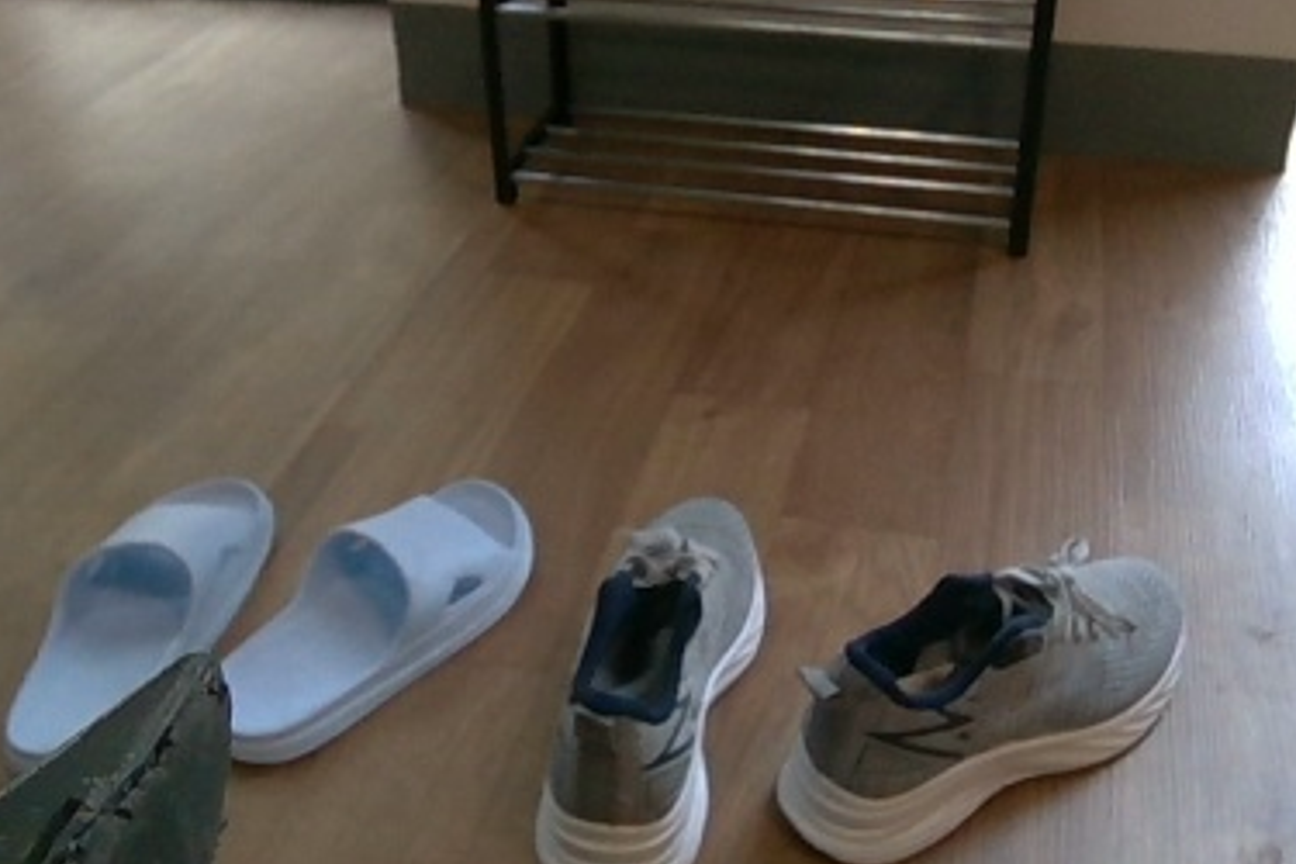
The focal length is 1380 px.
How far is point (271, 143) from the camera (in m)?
1.483
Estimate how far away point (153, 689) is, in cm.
9.0
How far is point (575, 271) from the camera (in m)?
1.227
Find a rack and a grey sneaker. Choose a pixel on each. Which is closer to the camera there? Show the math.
Rack: at (931, 177), depth ~ 139.9 cm
Grey sneaker: at (1021, 672), depth ~ 70.7 cm
Depths: 70.7 < 139.9
Closer to the camera: grey sneaker
